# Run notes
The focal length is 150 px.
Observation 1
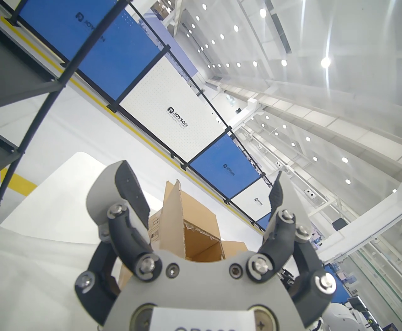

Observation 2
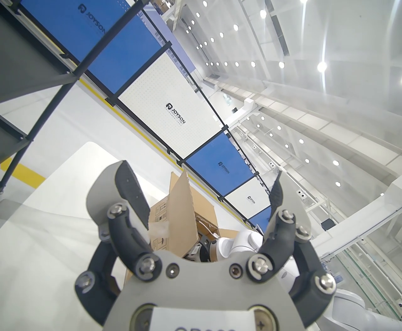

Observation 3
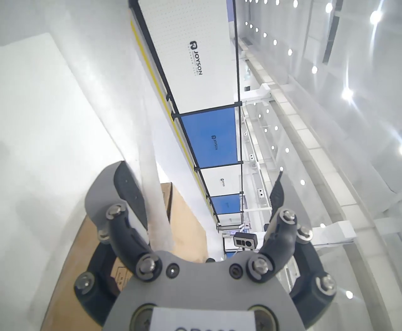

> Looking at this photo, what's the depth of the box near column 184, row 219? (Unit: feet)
1.0 ft
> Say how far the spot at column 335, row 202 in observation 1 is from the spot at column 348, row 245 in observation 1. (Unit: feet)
6.1 ft
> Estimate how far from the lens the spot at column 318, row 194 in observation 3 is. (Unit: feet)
20.7 ft
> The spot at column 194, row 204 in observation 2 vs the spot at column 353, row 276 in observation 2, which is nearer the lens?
the spot at column 194, row 204 in observation 2
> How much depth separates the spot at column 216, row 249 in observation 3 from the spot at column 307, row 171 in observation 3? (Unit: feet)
5.4 ft
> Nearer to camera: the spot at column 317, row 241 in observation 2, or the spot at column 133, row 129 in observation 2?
the spot at column 133, row 129 in observation 2
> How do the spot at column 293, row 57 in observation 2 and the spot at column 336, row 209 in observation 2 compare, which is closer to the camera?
the spot at column 293, row 57 in observation 2
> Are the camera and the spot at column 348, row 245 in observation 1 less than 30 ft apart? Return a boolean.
true
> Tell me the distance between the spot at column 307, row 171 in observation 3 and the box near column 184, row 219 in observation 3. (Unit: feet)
25.9 ft
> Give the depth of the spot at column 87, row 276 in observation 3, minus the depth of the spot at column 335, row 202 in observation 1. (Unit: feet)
-20.8 ft
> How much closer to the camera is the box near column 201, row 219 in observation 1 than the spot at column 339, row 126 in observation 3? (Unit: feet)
15.0 ft
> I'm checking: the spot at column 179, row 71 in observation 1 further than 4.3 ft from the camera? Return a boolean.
true
